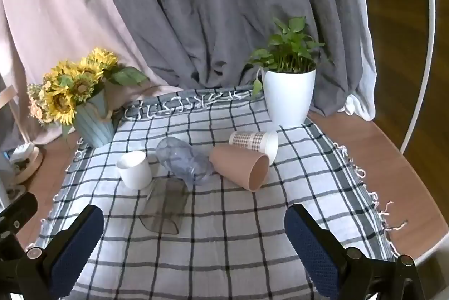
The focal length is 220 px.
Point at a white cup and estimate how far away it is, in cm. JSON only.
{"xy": [134, 170], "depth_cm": 42.9}
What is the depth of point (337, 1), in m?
0.40
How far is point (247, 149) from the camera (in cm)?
41.0
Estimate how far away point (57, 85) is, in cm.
44.8
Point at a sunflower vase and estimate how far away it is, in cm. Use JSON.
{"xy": [94, 125], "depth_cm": 58.1}
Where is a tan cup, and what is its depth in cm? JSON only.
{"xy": [241, 167], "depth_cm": 38.5}
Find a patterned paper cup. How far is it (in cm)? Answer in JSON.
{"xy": [255, 140], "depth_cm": 43.2}
